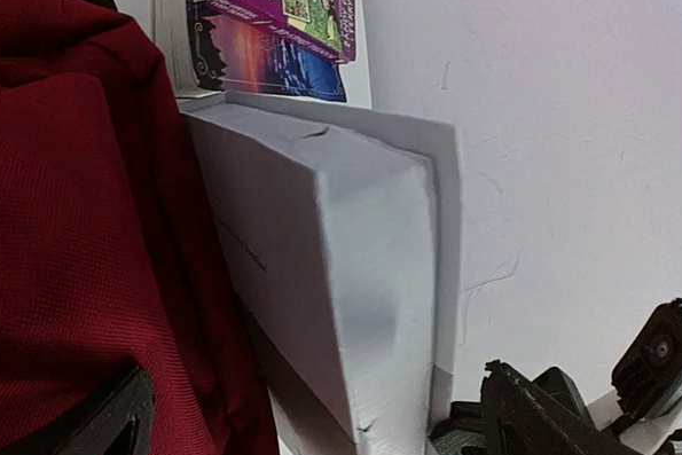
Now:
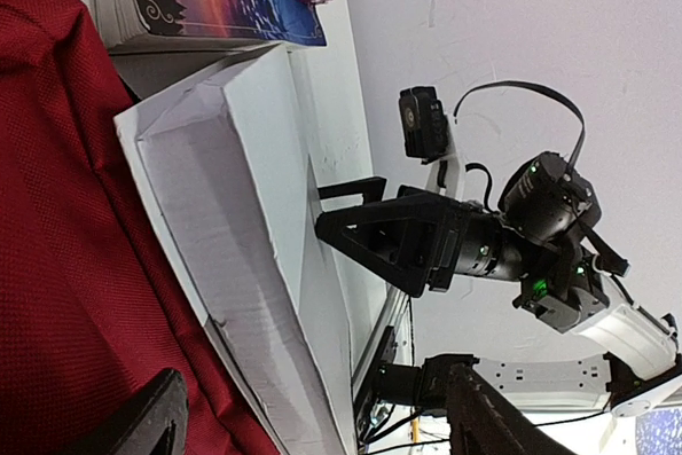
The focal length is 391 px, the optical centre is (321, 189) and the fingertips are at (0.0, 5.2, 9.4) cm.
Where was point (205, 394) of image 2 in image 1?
[220, 391]
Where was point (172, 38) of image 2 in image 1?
[214, 91]
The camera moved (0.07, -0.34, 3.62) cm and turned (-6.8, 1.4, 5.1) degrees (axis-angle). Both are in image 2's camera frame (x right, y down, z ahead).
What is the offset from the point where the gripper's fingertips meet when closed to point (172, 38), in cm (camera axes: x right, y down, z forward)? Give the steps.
Match in image 1: (214, 91)
Lens distortion: too large to triangulate
Depth ≈ 17.0 cm
Right of the camera ≈ -7.2 cm
Down from the camera ≈ -7.3 cm
From the fingertips = (right, down, depth) - fingertips = (-7.2, -7.3, 17.0) - (0.0, 5.2, 9.4) = (-7.2, -12.5, 7.6) cm
Would closing now pinch that exact spot? no
